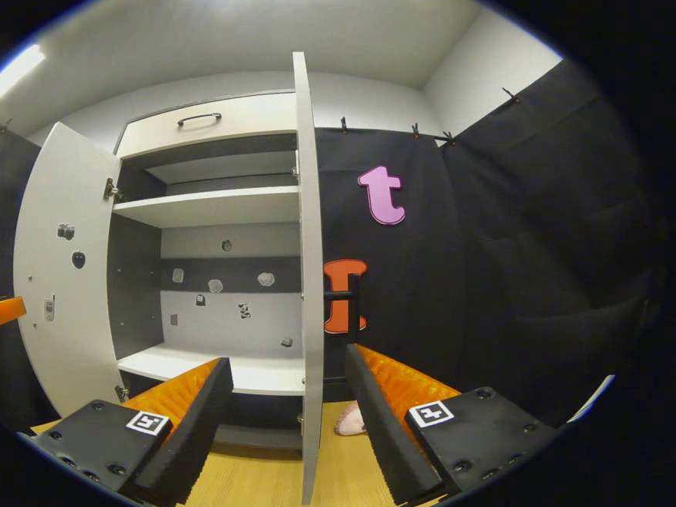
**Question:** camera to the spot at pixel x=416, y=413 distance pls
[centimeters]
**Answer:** 6.9 cm.

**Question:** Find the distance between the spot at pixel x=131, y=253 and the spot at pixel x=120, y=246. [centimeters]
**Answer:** 4.9 cm.

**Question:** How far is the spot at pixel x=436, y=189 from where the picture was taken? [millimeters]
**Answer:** 965 mm.

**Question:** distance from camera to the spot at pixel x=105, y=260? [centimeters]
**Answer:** 36.7 cm.

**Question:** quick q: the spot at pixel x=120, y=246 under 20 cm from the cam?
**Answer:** Nope.

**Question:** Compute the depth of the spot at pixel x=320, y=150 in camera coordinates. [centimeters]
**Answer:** 95.3 cm.

